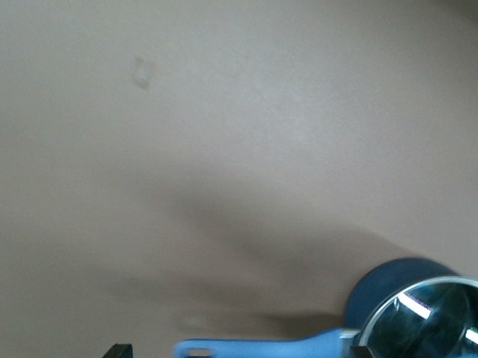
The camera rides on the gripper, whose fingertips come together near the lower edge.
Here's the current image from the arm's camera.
Report the distance the handle @ (263, 352) lies ahead of the fingertips along the gripper's heading.
[A] 37.7cm
[B] 17.3cm
B

State the lateral offset of the handle @ (263, 352) with respect to the gripper tips. (in centimeters)
Right by 0.8cm

In the wrist camera's image, what's the vertical gap between the handle @ (263, 352) and the gripper's pointing direction?
[A] up by 8.4cm
[B] down by 8.4cm
B

